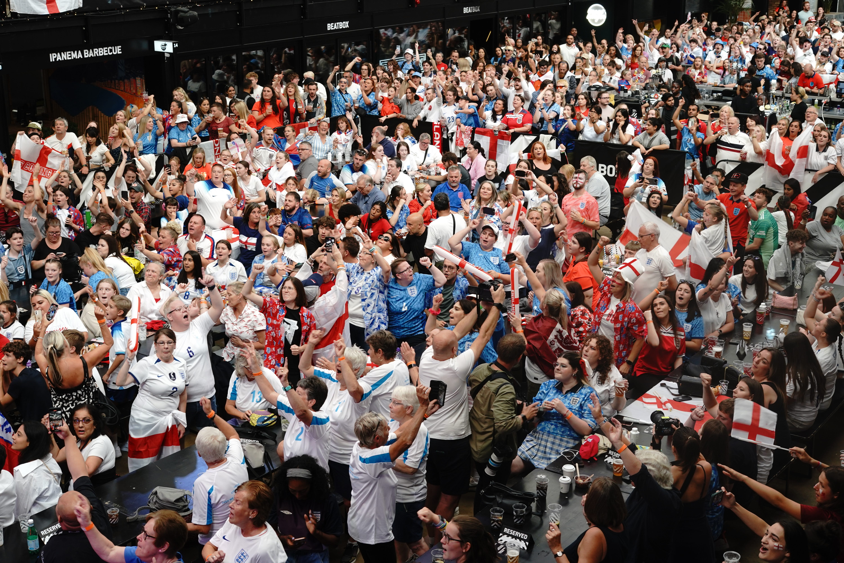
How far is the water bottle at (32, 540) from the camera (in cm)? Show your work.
Opposite edges: (31, 518), (34, 557)
Physical size ≈ 25.0 cm
Size in the image = sqrt((34 - 31)^2 + (557 - 518)^2) = 39 px
Focal length ≈ 850 px
Distance = focal length * physical size / size in the image = 850 * 25.0 / 39 = 544.9 cm
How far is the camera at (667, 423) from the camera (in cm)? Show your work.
Opposite edges: (653, 423), (681, 423)
Physical size ≈ 19.8 cm
Size in the image = 681 - 653 = 28 px
Distance = focal length * physical size / size in the image = 850 * 19.8 / 28 = 601.1 cm
